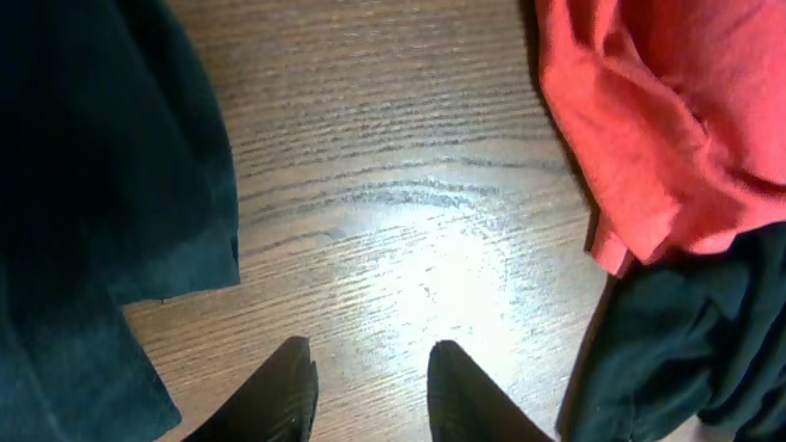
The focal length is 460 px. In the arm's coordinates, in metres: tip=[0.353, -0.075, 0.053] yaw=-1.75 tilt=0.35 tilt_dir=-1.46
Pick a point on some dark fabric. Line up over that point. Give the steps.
Dark fabric: at (83, 195)
Where the gripper would land: (308, 243)
Error right in the image ≈ -0.060 m
Error up in the image ≈ 0.026 m
Image right, in the arm's axes = (cos(yaw), sin(yaw)) = (cos(-1.75), sin(-1.75)) = (-0.178, -0.984)
Image up, in the arm's axes = (-sin(yaw), cos(yaw)) = (0.984, -0.178)
Move = error right × image right + error up × image up = -0.060 × (-0.178, -0.984) + 0.026 × (0.984, -0.178) = (0.036, 0.054) m
Target = tip + move = (0.353, -0.075) + (0.036, 0.054) = (0.389, -0.021) m
Distance to move = √(0.036² + 0.054²) = 0.065 m
Lined up before the move (within 0.02 m)? 0.065 ≥ 0.02, so no
